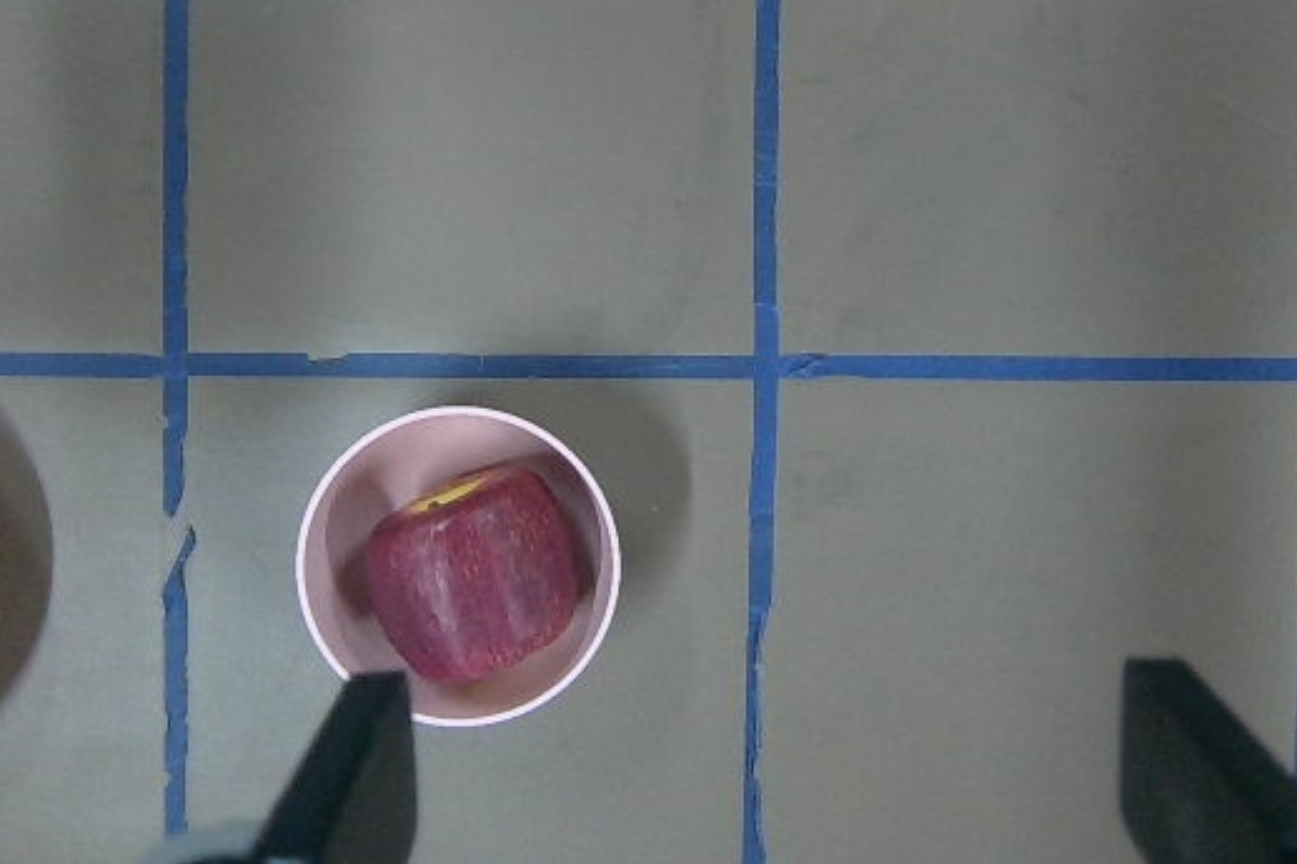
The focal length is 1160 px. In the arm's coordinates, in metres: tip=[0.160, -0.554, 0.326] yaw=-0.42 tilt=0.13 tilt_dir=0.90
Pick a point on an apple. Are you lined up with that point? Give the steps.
Apple: pixel (471, 564)
Where the gripper would land: (685, 433)
Gap right in the picture: about -0.082 m
Gap up in the picture: about -0.042 m
Picture right, in the arm's axes = (cos(yaw), sin(yaw)) = (cos(-0.42), sin(-0.42)) = (0.913, -0.408)
Picture up, in the arm's axes = (-sin(yaw), cos(yaw)) = (0.408, 0.913)
Move = gap right * picture right + gap up * picture up = -0.082 * (0.913, -0.408) + (-0.042) * (0.408, 0.913) = (-0.092, -0.005) m
Goal = tip + move = (0.160, -0.554) + (-0.092, -0.005) = (0.068, -0.559) m
Distance to move = sqrt((-0.092)^2 + (-0.005)^2) = 0.092 m
Lined up (within 0.02 m)? 0.092 >= 0.02, so no
